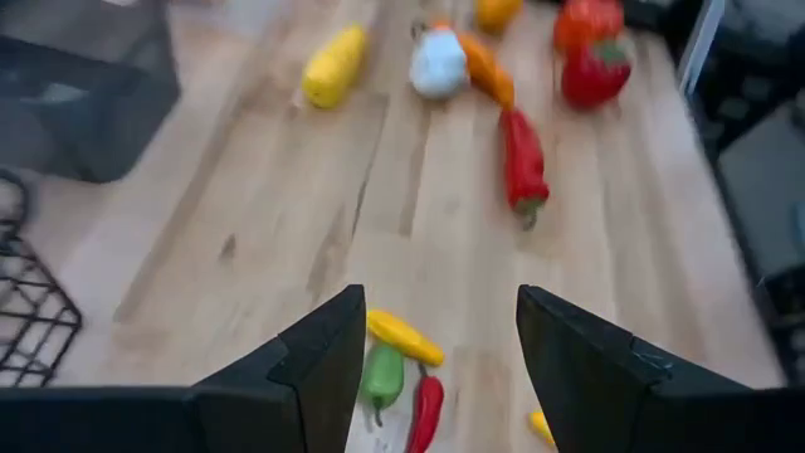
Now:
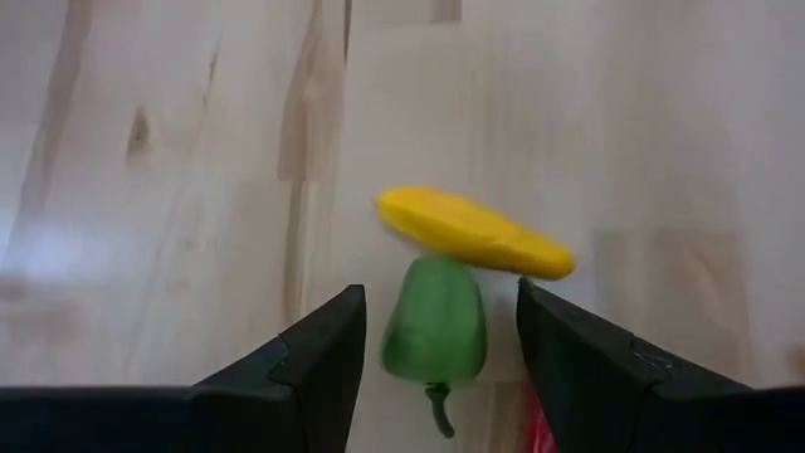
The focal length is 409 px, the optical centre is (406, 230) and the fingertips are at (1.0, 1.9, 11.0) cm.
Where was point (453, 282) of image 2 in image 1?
[393, 356]
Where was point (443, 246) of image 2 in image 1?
[390, 340]
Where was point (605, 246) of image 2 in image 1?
[457, 355]
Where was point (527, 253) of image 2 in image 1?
[424, 351]
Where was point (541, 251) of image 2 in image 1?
[430, 351]
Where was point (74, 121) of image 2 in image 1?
[188, 232]
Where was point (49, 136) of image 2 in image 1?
[169, 240]
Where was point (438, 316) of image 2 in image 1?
[387, 367]
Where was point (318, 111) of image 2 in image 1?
[333, 262]
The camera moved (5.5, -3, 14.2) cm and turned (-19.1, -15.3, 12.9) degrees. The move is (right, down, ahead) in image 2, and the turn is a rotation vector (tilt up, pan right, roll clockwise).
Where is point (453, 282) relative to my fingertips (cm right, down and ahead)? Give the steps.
In image 1: (393, 356)
Lens distortion: small
Without the rotation = (393, 356) rotated by (19.1, 15.3, -12.9) degrees = (515, 205)
Shift in y = 205 - 282 = -77 px
Pixels from centre = 205 - 230 = -25 px
Depth = (focal length * move down - pixels from centre * move ahead) / shift = (409 * (-3) - (-25) * 14.2) / (-77) = (-1227 - (-355)) / (-77) = -872 / (-77) = 11.3 cm
Right of the camera = (x - centre x) * depth / focal length = (453 - 406) * 11.3 / 409 = 1.3 cm
Down from the camera = (y - centre y) * depth / focal length = (282 - 230) * 11.3 / 409 = 1.4 cm
Offset = (right, down, depth) - fingertips = (1.3, 1.4, 11.3) - (1.0, 1.9, 11.0) = (0.3, -0.5, 0.3) cm
Would the fingertips close on that exact spot? maybe
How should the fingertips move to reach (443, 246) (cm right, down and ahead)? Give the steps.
In image 1: (390, 340)
Lens distortion: small
Without the rotation = (390, 340) rotated by (19.1, 15.3, -12.9) degrees = (510, 191)
Shift in x = 510 - 443 = 67 px
Pixels from centre = 510 - 406 = 104 px
Depth = (focal length * move right - pixels from centre * move ahead) / shift = (409 * 5.5 - 104 * 14.2) / 67 = (2249.5 - 1476.8) / 67 = 772.7 / 67 = 11.5 cm
Right of the camera = (x - centre x) * depth / focal length = (443 - 406) * 11.5 / 409 = 1.0 cm
Down from the camera = (y - centre y) * depth / focal length = (246 - 230) * 11.5 / 409 = 0.4 cm
Offset = (right, down, depth) - fingertips = (1.0, 0.4, 11.5) - (1.0, 1.9, 11.0) = (0.0, -1.5, 0.5) cm
Would the fingertips close on that exact spot? maybe
